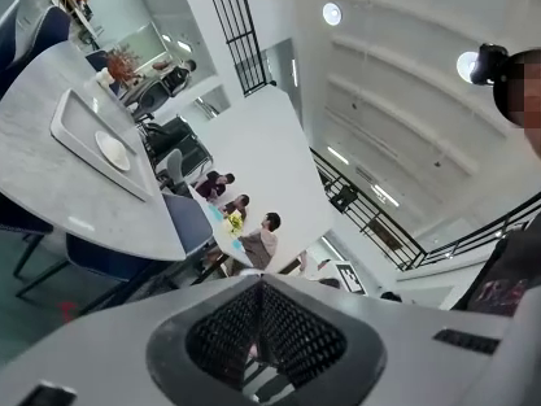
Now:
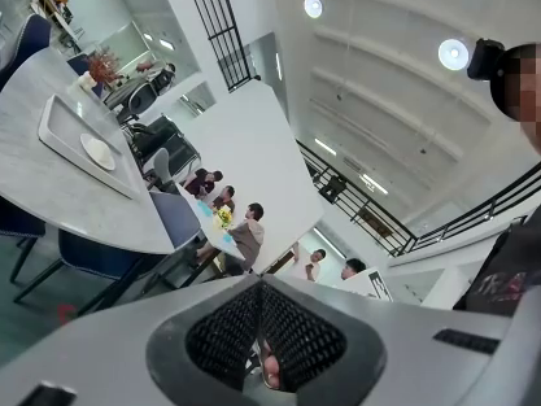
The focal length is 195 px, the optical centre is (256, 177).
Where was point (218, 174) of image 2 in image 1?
[230, 177]
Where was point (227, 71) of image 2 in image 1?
[243, 76]
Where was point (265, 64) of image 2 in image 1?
[281, 70]
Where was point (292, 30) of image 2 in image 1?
[310, 37]
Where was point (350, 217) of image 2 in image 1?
[360, 228]
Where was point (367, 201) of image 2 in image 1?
[378, 213]
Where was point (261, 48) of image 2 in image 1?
[278, 54]
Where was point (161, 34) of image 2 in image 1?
[179, 35]
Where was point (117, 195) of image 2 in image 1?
[130, 197]
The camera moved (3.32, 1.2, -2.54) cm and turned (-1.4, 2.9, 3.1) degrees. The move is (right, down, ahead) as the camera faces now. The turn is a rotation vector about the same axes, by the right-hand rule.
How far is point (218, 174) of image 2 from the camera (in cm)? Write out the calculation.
Match in image 1: (230, 177)
Lens distortion: small
Corrected for the turn = (230, 177) rotated by (1.4, -2.9, -3.1) degrees = (220, 174)
Parallax in x = 220 − 218 = 2 px, too small to triangulate
Depth ≈ 313.6 cm
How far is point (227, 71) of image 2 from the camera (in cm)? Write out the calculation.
Match in image 1: (243, 76)
Lens distortion: too large to triangulate
Depth ≈ 480.9 cm
